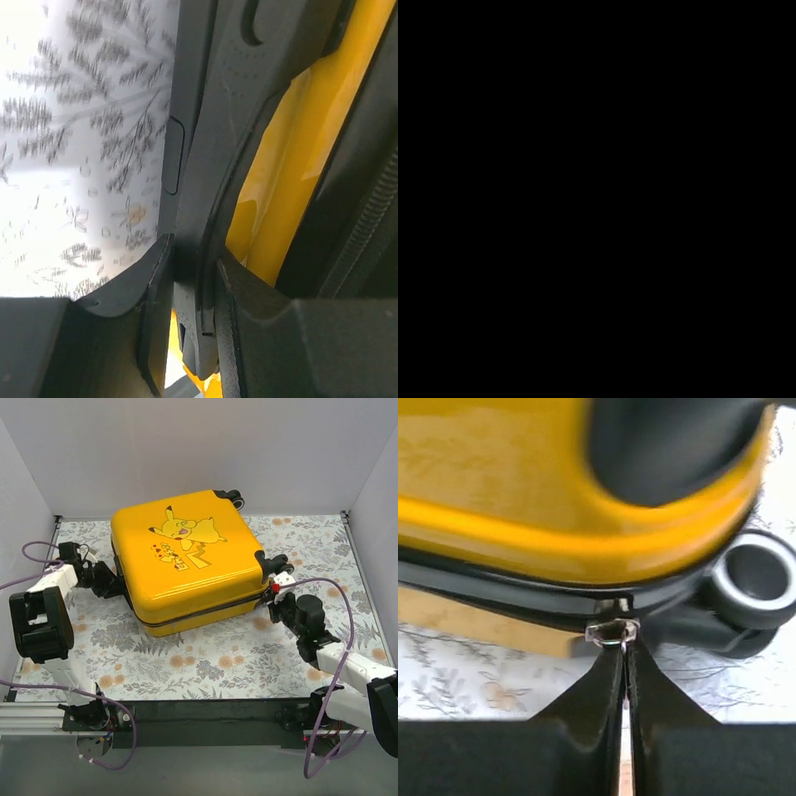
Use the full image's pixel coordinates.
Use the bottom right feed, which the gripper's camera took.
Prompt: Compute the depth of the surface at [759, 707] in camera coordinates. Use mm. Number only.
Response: 242

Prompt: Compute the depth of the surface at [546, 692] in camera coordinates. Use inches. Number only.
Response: 9.4

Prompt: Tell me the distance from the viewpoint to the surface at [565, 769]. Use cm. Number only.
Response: 4.2

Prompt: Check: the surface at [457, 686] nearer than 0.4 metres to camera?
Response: yes

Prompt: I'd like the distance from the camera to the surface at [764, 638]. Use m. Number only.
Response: 0.231

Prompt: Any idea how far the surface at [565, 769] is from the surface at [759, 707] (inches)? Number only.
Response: 8.8

